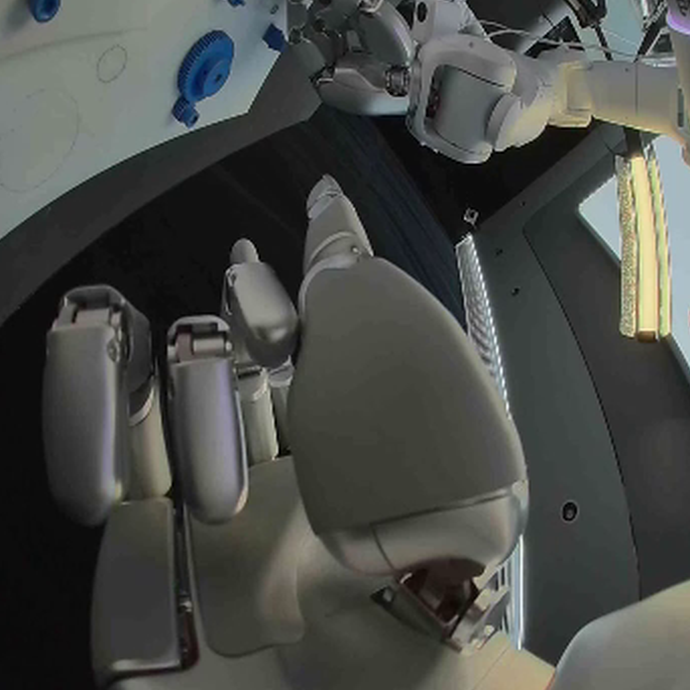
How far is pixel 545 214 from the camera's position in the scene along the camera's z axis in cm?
194.3

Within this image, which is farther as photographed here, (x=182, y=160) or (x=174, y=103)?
(x=182, y=160)

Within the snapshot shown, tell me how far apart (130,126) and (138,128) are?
1.3cm

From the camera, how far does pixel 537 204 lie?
6.777ft

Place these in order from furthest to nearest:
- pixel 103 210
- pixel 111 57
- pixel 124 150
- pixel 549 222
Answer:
pixel 549 222
pixel 103 210
pixel 124 150
pixel 111 57

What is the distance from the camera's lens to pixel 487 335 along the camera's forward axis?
1.904m

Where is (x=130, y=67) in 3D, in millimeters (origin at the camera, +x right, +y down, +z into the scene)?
(-146, -147, 105)

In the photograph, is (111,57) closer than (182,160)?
Yes

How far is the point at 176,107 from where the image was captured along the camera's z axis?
0.589 ft

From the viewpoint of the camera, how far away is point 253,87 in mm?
285

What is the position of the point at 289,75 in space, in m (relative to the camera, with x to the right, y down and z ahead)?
(-0.088, -0.358, 0.353)

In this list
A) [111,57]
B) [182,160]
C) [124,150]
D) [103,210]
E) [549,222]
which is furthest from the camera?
[549,222]

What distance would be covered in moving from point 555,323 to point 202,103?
2.022 meters

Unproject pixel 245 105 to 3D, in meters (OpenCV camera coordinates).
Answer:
(-0.140, -0.270, 0.305)

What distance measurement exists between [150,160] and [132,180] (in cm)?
2.7

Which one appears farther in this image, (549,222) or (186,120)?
(549,222)

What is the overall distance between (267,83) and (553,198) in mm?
2720

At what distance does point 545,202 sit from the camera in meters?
1.993

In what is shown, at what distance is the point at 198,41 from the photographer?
141 millimetres

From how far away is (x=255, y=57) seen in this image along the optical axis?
229mm

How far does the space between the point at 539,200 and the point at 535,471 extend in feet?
6.504

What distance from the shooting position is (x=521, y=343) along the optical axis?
164.8cm

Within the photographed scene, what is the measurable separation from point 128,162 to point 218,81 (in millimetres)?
112
